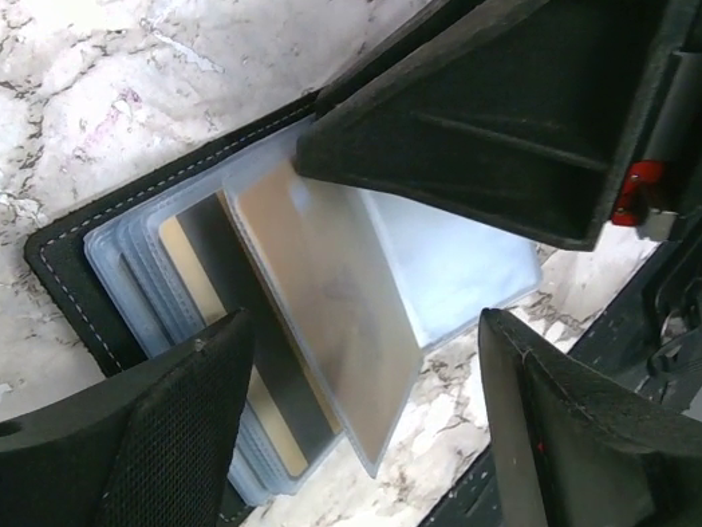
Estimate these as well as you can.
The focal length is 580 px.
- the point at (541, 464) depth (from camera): 0.089 meters
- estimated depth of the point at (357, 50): 0.186 meters
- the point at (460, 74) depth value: 0.131 meters
